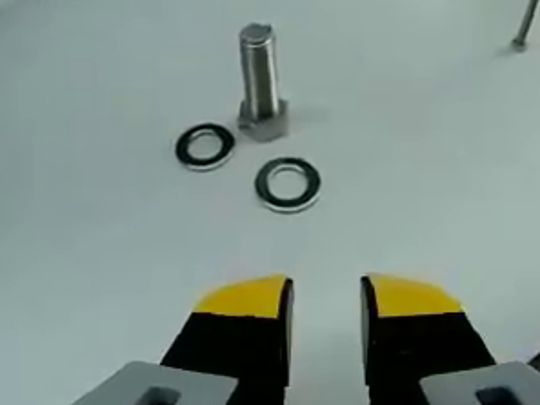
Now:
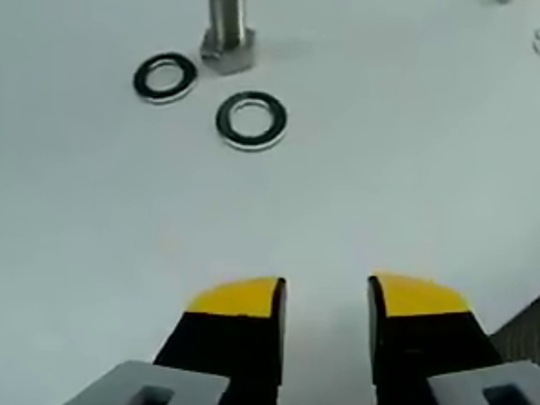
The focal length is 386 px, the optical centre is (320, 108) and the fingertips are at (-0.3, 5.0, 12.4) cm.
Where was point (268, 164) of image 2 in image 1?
[305, 223]
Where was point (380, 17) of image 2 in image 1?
[403, 78]
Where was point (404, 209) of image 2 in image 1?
[432, 257]
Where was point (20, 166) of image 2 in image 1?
[66, 227]
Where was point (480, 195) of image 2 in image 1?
[503, 239]
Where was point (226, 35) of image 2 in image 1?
[260, 107]
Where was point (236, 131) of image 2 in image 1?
[274, 194]
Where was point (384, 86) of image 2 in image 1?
[409, 144]
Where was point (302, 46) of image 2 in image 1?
[330, 111]
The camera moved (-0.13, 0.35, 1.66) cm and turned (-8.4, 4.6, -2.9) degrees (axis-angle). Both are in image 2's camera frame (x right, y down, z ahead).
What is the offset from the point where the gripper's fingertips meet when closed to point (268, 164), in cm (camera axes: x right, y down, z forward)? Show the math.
Same point in image 1: (305, 223)
Lens distortion: small
With the camera's turn undone = (305, 223) rotated by (8.4, -4.6, 2.9) degrees = (270, 162)
Parallax in x = 270 - 268 = 2 px, too small to triangulate
Depth ≈ 18.5 cm
Right of the camera = (x - centre x) · depth / focal length = (268 - 320) · 18.5 / 386 = -2.5 cm
Down from the camera = (y - centre y) · depth / focal length = (164 - 108) · 18.5 / 386 = 2.7 cm
From the fingertips = (right, down, depth) - fingertips = (-2.5, 2.7, 18.5) - (-0.3, 5.0, 12.4) = (-2.2, -2.3, 6.1) cm
Is that point where the fingertips would close? no
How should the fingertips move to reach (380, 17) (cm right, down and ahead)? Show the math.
Same point in image 1: (403, 78)
Lens distortion: small
With the camera's turn undone = (403, 78) rotated by (8.4, -4.6, 2.9) degrees = (375, 24)
Parallax in y = 24 - 17 = 7 px, too small to triangulate
Depth ≈ 26.7 cm
Right of the camera ≈ 4.3 cm
Down from the camera ≈ -6.5 cm
From the fingertips = (right, down, depth) - fingertips = (4.3, -6.5, 26.7) - (-0.3, 5.0, 12.4) = (4.6, -11.5, 14.3) cm
Is that point where the fingertips would close? no
